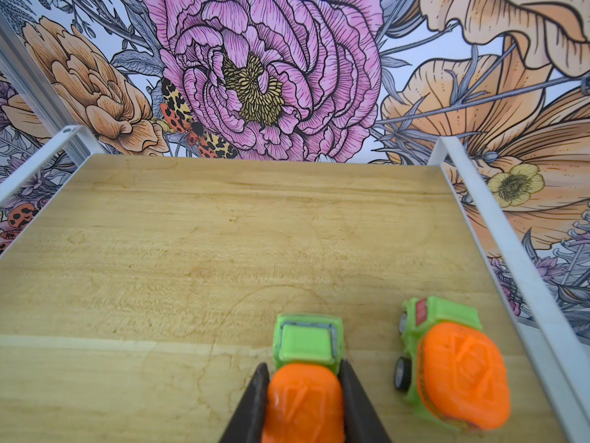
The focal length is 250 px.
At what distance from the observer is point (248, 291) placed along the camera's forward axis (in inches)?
5.36

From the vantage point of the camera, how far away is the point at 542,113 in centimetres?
26.1

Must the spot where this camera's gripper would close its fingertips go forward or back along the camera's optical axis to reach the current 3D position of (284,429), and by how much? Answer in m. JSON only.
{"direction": "back", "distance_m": 0.022}

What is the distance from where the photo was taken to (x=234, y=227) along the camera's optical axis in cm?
16.5

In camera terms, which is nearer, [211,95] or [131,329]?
[131,329]

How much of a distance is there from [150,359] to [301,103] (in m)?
0.335

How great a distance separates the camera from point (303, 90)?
0.348 metres

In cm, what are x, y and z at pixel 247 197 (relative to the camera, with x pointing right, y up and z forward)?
(-3.4, 1.5, 18.3)

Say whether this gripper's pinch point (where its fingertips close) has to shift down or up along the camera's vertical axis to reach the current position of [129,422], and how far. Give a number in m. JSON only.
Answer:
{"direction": "down", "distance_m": 0.022}

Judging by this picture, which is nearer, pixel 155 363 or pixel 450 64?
pixel 155 363

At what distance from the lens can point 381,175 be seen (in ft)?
0.642

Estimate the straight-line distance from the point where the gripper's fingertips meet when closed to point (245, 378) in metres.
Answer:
0.032

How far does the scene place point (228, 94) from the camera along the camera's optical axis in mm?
397

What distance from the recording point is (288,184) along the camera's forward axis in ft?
0.625

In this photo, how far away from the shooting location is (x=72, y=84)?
517 millimetres

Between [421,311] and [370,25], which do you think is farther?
[370,25]

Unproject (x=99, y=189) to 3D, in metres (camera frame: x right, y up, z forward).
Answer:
(-0.144, 0.022, 0.190)

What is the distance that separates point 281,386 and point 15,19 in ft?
2.311

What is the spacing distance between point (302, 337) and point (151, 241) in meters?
0.119

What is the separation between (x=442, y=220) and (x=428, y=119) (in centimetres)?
19.6

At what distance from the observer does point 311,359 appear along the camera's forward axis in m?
0.083

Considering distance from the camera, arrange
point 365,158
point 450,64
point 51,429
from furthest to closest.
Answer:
point 365,158, point 450,64, point 51,429

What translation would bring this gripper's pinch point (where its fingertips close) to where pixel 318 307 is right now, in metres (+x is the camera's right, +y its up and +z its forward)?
(0.010, 0.012, 0.038)

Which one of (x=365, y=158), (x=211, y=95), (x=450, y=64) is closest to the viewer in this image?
(x=450, y=64)

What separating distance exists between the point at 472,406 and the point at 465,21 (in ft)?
1.010

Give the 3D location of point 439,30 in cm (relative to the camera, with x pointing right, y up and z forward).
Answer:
(14.6, 17.9, 25.4)

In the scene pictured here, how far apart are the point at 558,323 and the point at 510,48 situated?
0.263m
